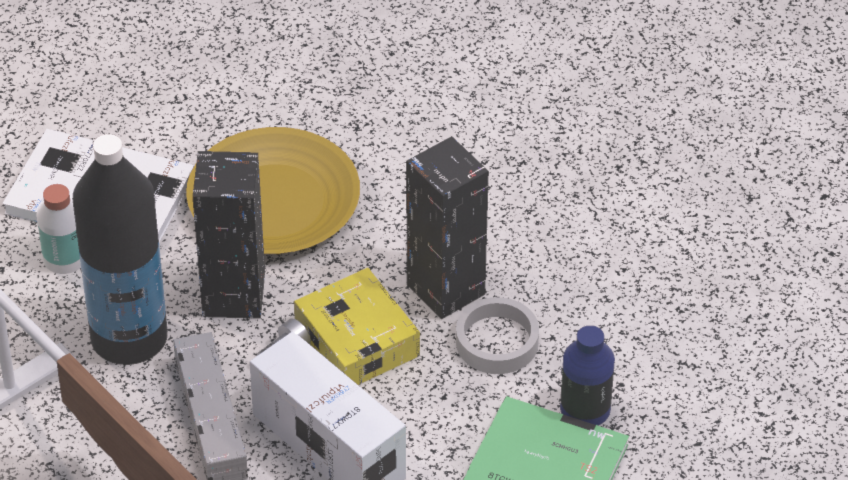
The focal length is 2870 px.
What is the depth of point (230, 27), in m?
3.595
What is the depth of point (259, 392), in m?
3.133
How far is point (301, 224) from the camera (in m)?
3.365
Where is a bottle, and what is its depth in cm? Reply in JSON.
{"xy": [58, 230], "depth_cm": 326.2}
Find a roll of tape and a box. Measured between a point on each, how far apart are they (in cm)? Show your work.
Roll of tape: at (497, 360), depth ≈ 320.1 cm
Box: at (229, 234), depth ≈ 316.7 cm
Gap in the image plane ≈ 32.9 cm
Depth gap = 320.1 - 316.7 = 3.4 cm
Distance = √(gap in the image plane² + depth gap²) = √(32.9² + 3.4²) = 33.1 cm
